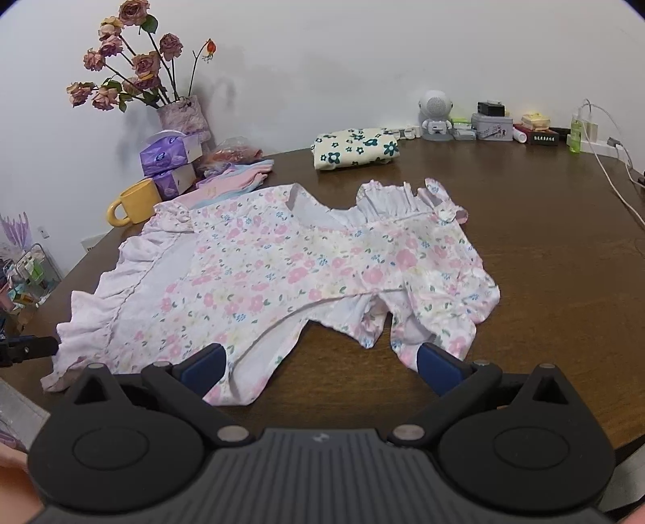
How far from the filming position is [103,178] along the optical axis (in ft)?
3.046

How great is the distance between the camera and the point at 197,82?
0.700 metres

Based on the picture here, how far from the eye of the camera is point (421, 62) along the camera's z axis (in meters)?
0.608

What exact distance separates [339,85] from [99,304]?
0.735 metres

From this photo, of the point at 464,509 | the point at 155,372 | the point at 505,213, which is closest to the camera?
the point at 464,509

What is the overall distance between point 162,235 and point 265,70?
543 millimetres

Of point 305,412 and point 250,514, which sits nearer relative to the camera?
point 250,514

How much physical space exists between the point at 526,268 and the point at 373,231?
17.7 cm

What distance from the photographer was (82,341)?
0.286m

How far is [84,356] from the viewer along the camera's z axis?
26.0 cm

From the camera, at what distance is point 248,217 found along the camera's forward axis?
0.444 meters

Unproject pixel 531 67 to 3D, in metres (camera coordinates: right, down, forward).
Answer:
(0.582, -0.574, 0.531)

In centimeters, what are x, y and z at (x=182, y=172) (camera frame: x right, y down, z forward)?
(-35.4, -25.6, 67.5)

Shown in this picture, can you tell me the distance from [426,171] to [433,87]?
35.4cm

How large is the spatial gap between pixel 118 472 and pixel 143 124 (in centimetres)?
108.2

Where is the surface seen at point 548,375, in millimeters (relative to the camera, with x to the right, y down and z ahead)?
(69, 31, 68)

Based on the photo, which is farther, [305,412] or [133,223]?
[133,223]

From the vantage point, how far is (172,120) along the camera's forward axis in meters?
0.662

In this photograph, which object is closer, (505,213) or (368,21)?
(505,213)

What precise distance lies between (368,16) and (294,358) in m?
0.799

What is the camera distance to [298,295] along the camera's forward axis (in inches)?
11.37

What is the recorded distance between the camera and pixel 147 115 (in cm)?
76.8

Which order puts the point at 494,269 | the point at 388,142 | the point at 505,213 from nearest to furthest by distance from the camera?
the point at 494,269 → the point at 505,213 → the point at 388,142
